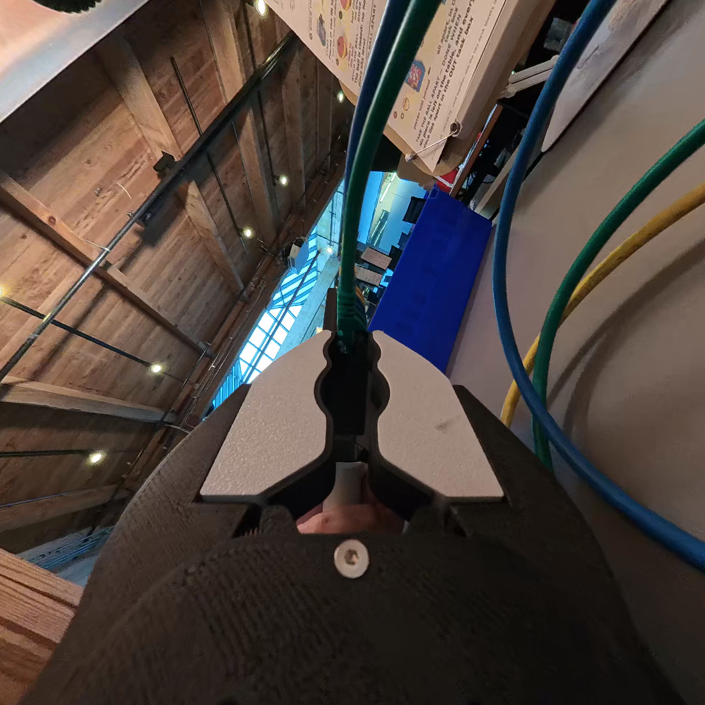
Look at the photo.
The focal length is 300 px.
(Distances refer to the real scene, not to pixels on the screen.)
The distance separating the spot at column 44, row 496 and the spot at column 671, row 390 is roughly 5287mm.
Measured from the camera, the closer of the spot at column 425, row 495 and the spot at column 639, row 87 is the spot at column 425, row 495.
Between the spot at column 296, row 10 and the spot at column 44, row 496, the one lying at greater depth is the spot at column 44, row 496.
From where the picture was taken, the spot at column 671, row 390 is about 99mm away.
Comparing the spot at column 100, row 386 and the spot at column 78, row 340, the smaller distance from the camera belongs to the spot at column 78, row 340.
The direct distance between the spot at column 425, row 495 and the spot at column 78, row 340 works out to 4097mm.
The actual distance between the spot at column 639, row 87 and the spot at column 296, row 10 is close to 442mm.
